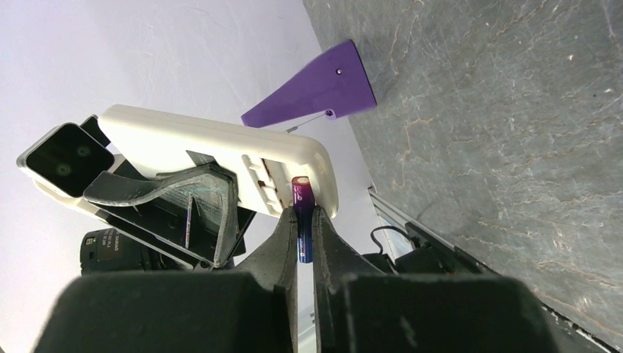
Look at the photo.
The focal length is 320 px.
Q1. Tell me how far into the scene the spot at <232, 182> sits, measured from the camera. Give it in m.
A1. Roughly 0.149 meters

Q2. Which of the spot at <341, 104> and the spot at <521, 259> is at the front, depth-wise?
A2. The spot at <521, 259>

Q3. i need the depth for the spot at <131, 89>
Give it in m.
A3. Roughly 0.661 meters

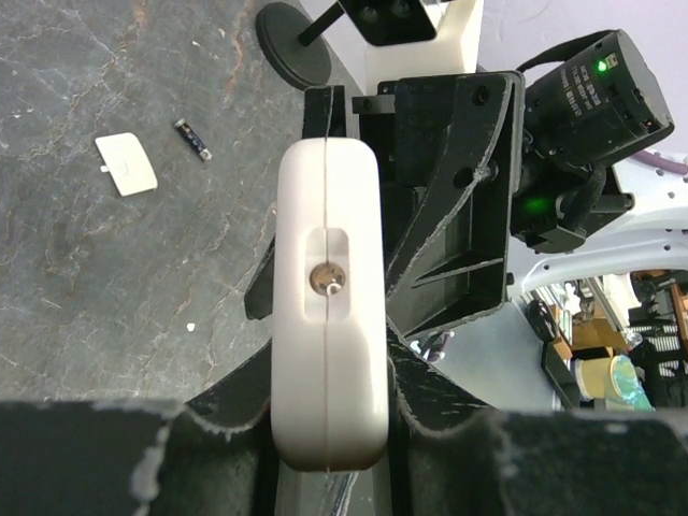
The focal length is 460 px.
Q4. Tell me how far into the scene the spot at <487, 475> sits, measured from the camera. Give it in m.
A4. Roughly 0.031 meters

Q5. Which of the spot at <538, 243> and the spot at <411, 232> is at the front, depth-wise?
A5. The spot at <411, 232>

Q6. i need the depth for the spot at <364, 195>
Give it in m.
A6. Roughly 0.073 meters

